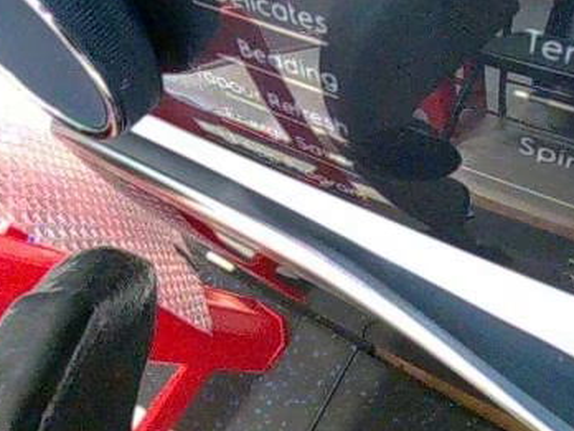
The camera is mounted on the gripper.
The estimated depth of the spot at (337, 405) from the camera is 0.685 m.
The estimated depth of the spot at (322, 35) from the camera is 0.101 m.
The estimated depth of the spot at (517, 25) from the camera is 0.080 m.
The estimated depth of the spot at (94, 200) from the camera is 0.372 m.
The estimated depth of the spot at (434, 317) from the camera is 0.190 m.
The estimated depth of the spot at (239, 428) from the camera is 0.724 m.
